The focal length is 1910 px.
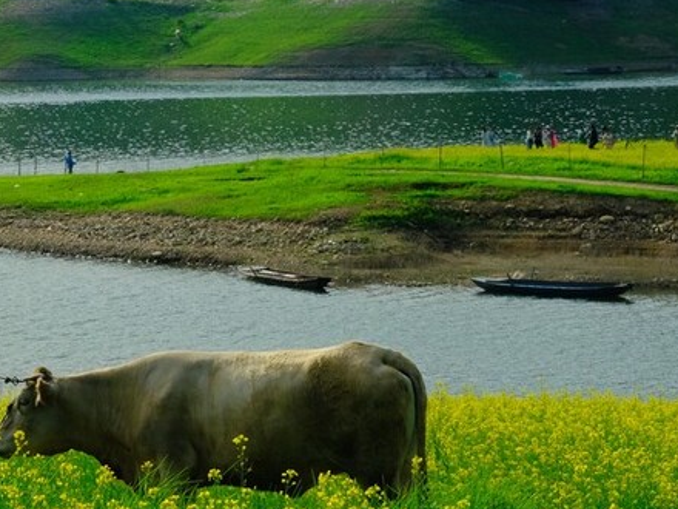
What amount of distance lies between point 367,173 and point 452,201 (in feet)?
19.8

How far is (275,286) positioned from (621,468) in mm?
42948

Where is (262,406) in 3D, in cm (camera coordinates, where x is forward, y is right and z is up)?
(1832, -73, -145)

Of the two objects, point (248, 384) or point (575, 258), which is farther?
point (575, 258)

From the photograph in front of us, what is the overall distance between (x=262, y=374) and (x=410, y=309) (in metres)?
40.8

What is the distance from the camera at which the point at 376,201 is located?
70.7 m

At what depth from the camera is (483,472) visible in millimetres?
19898

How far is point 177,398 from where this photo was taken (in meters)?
18.7

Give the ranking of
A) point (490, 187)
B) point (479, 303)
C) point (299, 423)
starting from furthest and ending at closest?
point (490, 187) → point (479, 303) → point (299, 423)

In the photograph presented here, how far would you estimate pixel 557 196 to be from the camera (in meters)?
70.7

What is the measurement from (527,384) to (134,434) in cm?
2872

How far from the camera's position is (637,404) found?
3101cm

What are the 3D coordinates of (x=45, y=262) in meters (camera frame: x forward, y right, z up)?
(69.27, -10.71, -0.34)

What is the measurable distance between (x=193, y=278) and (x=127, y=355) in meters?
14.3

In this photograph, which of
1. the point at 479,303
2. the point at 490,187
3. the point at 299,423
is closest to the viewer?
the point at 299,423

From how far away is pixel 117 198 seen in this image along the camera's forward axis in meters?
77.2

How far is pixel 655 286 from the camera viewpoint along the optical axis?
62.5 m

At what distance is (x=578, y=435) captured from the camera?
2403 centimetres

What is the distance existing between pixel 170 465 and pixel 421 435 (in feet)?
8.01

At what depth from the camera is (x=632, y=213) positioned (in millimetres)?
68690

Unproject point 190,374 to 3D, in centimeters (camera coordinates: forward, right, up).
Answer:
(1874, -146, -117)

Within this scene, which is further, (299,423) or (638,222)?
(638,222)

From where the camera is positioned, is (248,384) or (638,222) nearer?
(248,384)
